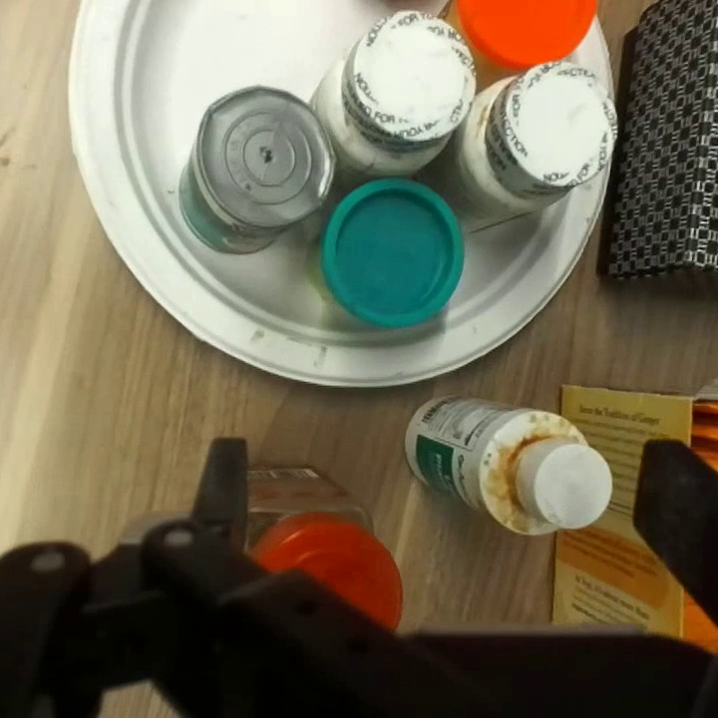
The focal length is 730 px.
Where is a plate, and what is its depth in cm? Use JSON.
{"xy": [146, 240], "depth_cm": 26.9}
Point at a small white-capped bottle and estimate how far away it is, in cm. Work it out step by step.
Pixel: (495, 463)
Edge pixels: (484, 510), (537, 410)
Apparent size = sqrt((537 - 484)**2 + (510 - 410)**2) = 113 px
Physical size ~ 3.7 cm
Distance = focal length * physical size / apparent size = 730 * 3.7 / 113 = 23.9 cm
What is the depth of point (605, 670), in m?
0.089
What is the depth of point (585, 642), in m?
0.094
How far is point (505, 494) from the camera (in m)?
0.237
